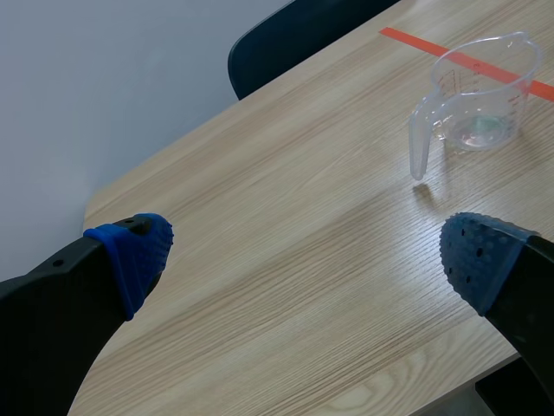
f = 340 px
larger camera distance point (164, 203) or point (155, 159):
Point (155, 159)
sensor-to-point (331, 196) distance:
418 mm
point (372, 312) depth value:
308 mm
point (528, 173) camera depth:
328 mm
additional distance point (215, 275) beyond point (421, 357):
145 mm
